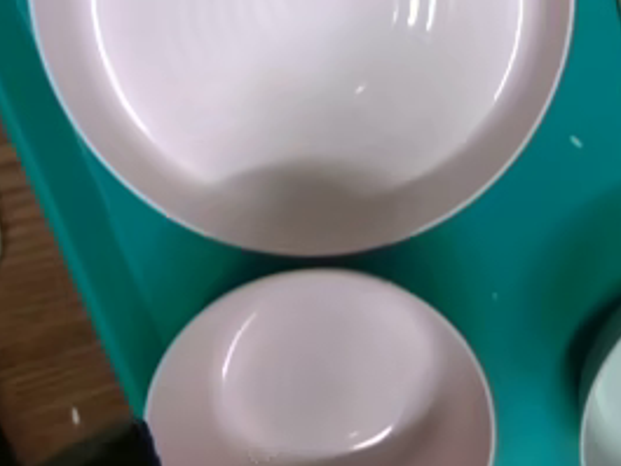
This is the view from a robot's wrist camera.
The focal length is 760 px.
From where this photo was taken, how far away is the point at x=268, y=125? -> 0.290 m
distance camera the point at x=432, y=408 -> 0.294 m
How far back from the lens is the point at x=500, y=26? -> 0.269 m
Distance of the point at x=418, y=336 from the lens? -> 0.288 m
How far is the point at x=188, y=359 from where the picture was taken? -> 0.277 m
Checking: how far is the point at x=603, y=462 from my camera right now? -> 0.283 m
Range to the point at x=94, y=195? -> 0.308 m
Checking: how far is the point at x=500, y=26 from the point at x=418, y=336? -> 0.119 m
